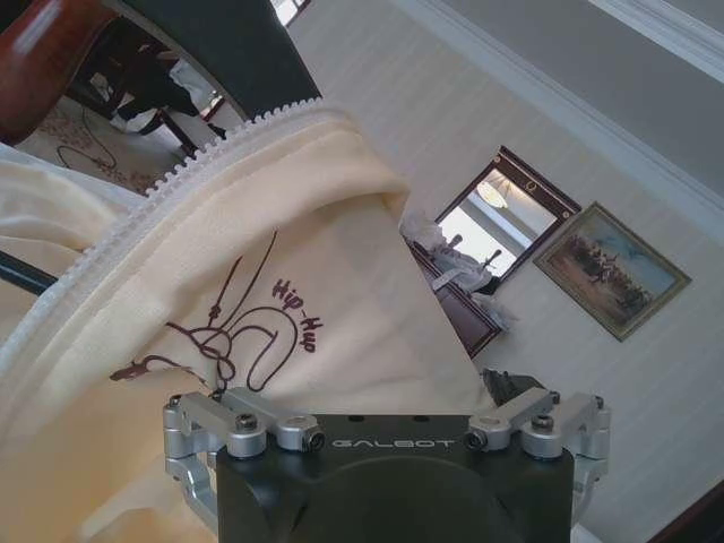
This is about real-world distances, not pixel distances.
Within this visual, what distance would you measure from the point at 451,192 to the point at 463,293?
3.231 ft

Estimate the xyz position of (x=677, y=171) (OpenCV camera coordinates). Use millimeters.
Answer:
(2205, -713, 3019)

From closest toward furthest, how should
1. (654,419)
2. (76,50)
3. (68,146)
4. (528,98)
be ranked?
(76,50), (68,146), (654,419), (528,98)

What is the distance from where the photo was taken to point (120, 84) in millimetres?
3312

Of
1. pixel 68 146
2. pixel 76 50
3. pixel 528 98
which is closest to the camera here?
pixel 76 50

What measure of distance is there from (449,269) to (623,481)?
183.4cm

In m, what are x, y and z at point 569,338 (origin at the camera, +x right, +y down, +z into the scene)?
(1.516, 0.458, 3.141)

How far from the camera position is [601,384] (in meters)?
3.045

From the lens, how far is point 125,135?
10.693ft

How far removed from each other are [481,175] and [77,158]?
2.668 meters

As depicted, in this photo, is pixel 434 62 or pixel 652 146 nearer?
pixel 652 146

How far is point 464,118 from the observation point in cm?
356.4

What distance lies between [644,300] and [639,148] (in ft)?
3.542

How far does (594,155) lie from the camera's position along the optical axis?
3.233 metres

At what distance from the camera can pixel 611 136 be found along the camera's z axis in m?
3.213

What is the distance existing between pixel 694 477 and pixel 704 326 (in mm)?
978

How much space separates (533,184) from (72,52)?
124.70 inches

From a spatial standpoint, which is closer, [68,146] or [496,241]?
[68,146]

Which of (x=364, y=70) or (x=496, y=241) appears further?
(x=364, y=70)

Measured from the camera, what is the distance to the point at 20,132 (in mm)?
674

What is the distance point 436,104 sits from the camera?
3650 millimetres

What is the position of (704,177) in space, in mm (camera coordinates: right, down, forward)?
(2285, -644, 2884)

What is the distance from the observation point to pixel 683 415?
2878mm
